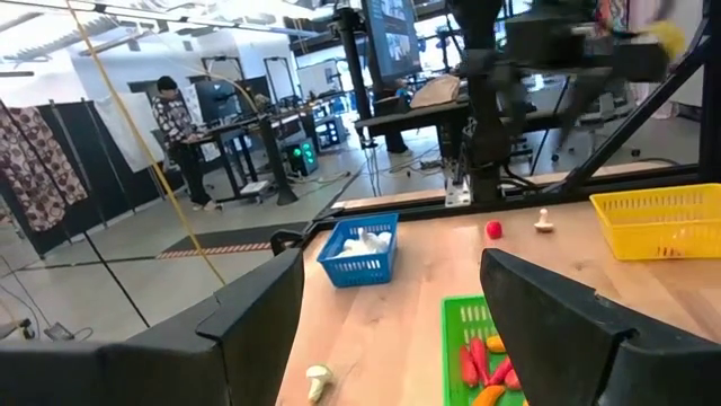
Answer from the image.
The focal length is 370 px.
[request] Quick check: fingertips to the small mushroom seen at (319, 373), along the approach axis, how far?
a: 0.407 m b: 0.194 m c: 1.789 m d: 0.854 m
[reply] b
[request] vertical offset, wrist-cam image, gripper line to the small mushroom seen at (319, 373)
a: up: 0.232 m b: down: 0.232 m
[reply] b
[request] so is the small mushroom seen at (319, 373) left of the tool tip or what
a: No b: Yes
[reply] b
